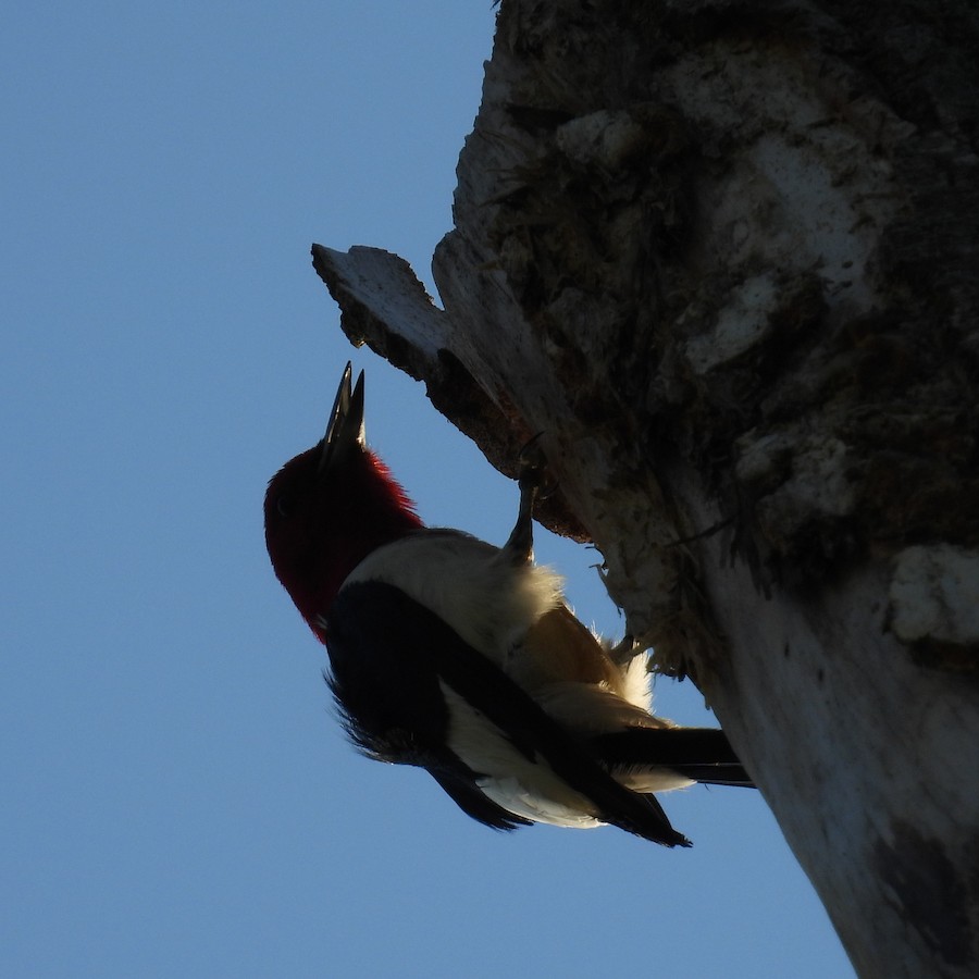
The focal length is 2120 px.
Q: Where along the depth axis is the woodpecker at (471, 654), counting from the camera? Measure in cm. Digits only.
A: 62.4
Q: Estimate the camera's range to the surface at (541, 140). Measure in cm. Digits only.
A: 50.1
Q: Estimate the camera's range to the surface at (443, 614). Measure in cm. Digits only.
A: 63.0
